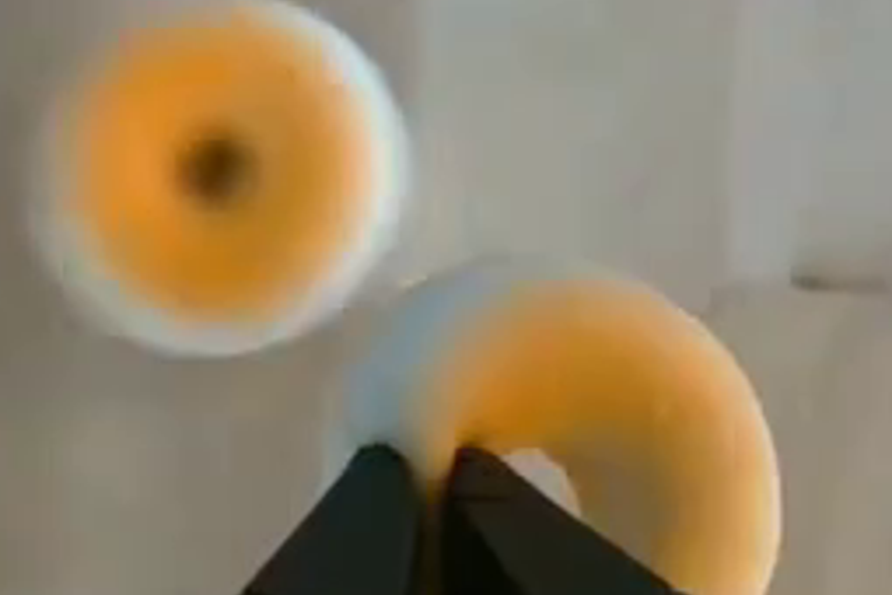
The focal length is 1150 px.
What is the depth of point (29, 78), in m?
0.165
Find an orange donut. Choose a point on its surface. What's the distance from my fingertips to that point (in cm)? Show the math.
Where the fingertips would meet: at (444, 512), depth: about 10.9 cm
Orange donut: at (222, 169), depth: about 14.9 cm
Ahead = object depth - fingertip depth = 14.9 - 10.9 = 4.0 cm
Right of the fingertips: about -2.5 cm
Down from the fingertips: about -3.8 cm
Distance = sqrt(ahead^2 + right^2 + down^2) = sqrt(4.0^2 + (-2.5)^2 + (-3.8)^2) = 6.1 cm
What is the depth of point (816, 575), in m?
0.153
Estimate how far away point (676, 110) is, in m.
0.161
